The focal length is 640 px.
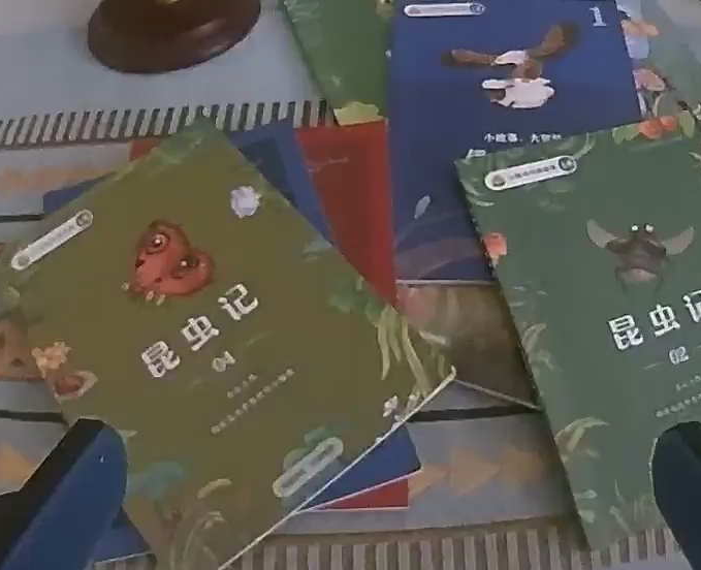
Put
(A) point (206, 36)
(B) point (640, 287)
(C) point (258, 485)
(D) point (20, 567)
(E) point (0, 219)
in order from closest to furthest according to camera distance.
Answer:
(D) point (20, 567)
(C) point (258, 485)
(B) point (640, 287)
(E) point (0, 219)
(A) point (206, 36)

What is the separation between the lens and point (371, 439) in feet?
0.948

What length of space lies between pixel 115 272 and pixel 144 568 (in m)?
0.159

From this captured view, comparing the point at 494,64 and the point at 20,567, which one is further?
the point at 494,64

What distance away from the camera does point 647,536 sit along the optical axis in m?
0.281

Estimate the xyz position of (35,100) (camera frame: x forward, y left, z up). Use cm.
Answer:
(41.9, 23.8, 13.3)

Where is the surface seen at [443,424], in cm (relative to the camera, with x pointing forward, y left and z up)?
(31.3, -4.6, -7.1)

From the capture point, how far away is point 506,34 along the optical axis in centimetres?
40.2

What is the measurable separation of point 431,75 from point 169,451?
0.278 meters

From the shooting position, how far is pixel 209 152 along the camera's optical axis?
37.0 centimetres

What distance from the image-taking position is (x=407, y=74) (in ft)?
1.301

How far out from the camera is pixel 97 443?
0.102m

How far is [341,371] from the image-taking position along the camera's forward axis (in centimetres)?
30.4

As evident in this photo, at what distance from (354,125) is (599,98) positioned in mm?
159

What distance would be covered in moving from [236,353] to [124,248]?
94mm

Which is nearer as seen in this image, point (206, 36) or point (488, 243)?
point (488, 243)

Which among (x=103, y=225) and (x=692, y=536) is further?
(x=103, y=225)

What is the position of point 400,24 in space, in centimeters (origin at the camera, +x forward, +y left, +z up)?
(41.8, -3.4, 18.3)

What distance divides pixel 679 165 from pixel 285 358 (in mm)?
259

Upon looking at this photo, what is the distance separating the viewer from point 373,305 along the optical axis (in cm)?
31.7

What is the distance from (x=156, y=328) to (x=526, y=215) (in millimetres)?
208

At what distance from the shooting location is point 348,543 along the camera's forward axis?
28.5 centimetres

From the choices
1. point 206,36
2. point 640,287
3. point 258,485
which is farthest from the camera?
point 206,36
